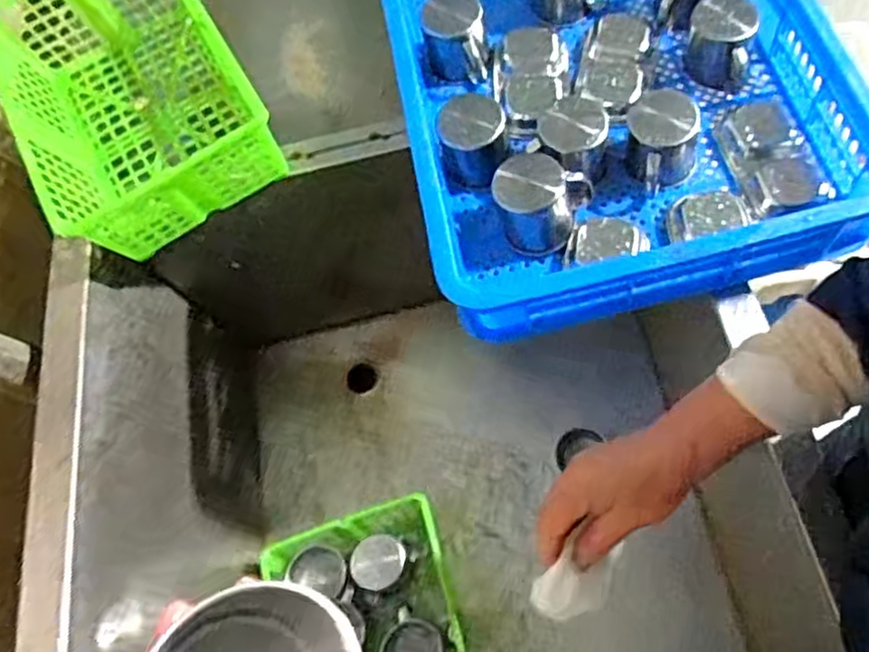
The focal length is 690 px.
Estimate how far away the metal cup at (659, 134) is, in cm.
67.4
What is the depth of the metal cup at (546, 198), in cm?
65.5
